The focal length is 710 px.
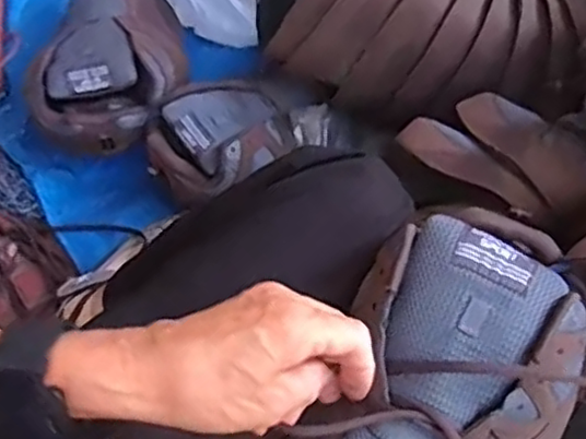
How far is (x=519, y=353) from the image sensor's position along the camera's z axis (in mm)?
348

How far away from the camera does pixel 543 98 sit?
618mm

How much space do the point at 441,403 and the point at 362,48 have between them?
1.370 ft

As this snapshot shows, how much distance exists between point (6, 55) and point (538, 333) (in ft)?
2.46

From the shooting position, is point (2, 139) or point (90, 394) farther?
point (2, 139)

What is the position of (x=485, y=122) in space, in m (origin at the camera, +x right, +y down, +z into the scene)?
(0.159, -0.078, 0.580)

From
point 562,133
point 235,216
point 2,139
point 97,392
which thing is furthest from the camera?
point 2,139

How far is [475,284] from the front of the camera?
355 mm

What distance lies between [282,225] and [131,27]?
17.88 inches

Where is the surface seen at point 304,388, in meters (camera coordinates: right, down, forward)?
(0.006, 0.079, 0.327)

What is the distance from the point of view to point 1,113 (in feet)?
2.81

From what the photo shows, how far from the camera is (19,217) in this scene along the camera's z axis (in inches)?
32.35

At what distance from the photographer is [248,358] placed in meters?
0.30

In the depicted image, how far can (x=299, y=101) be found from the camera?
2.583ft

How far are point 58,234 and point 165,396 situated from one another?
0.55 m

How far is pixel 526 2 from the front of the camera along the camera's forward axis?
656 millimetres

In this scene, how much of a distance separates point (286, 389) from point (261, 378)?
0.02 meters

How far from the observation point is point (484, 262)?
1.177ft

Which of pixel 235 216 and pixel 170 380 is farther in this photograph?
pixel 235 216

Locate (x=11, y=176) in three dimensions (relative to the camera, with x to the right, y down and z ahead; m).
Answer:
(-0.309, -0.044, 0.835)

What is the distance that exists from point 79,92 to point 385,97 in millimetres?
308

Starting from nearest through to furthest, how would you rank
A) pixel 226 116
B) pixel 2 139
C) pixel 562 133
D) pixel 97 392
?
1. pixel 97 392
2. pixel 562 133
3. pixel 226 116
4. pixel 2 139
